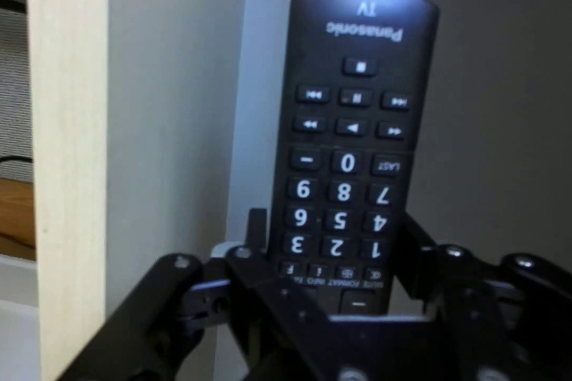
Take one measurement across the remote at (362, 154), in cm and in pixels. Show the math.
True size ≈ 4.9 cm
Edges: (276, 146), (413, 160)
Size in pixels = √((413 − 276)² + (160 − 146)²) = 138 px
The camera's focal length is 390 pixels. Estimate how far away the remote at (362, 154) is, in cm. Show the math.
Distance from the camera = focal length × true size ÷ size in pixels = 390 × 4.9 ÷ 138 = 13.8 cm
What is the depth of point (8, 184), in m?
1.107
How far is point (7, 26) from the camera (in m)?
1.000
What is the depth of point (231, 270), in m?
0.116
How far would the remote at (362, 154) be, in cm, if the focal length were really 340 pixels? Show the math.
Distance from the camera = focal length × true size ÷ size in pixels = 340 × 4.9 ÷ 138 = 12.1 cm
